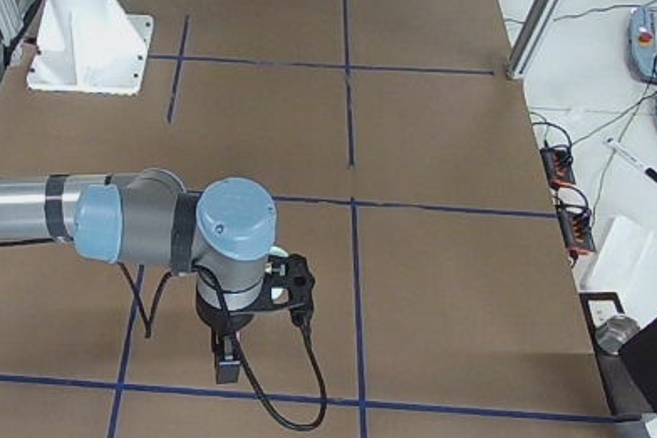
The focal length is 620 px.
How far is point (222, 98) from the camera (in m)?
1.408
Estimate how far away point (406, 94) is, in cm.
141.9
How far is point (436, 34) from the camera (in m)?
1.539
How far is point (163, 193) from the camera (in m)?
0.611
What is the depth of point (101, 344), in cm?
106.9
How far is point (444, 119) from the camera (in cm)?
137.9
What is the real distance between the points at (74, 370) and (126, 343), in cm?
9.5
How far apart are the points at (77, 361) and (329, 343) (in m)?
0.430
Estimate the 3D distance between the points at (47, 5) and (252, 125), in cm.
52.2
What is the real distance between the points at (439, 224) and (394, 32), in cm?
58.4
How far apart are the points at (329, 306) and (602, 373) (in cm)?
47.2
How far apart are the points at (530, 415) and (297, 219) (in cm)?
52.1
